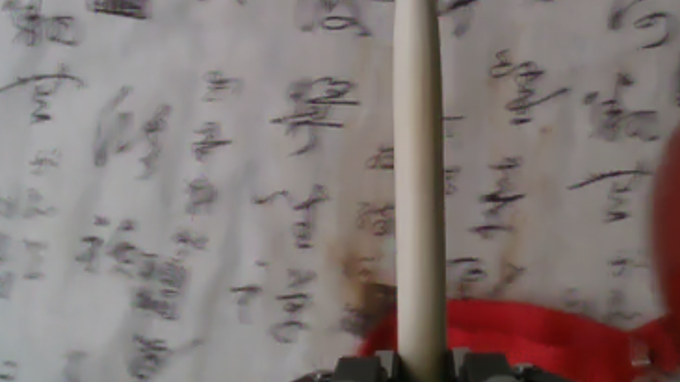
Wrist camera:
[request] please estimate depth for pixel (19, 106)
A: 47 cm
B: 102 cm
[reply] A
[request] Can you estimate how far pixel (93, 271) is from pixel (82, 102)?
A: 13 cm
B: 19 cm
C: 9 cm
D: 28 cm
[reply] C
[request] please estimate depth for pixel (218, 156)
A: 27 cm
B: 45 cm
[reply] B
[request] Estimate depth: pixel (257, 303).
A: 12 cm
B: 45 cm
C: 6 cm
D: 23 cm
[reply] B
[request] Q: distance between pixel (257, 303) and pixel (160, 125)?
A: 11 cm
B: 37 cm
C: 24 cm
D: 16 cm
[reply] A
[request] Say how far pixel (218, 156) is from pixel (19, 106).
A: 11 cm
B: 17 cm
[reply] A
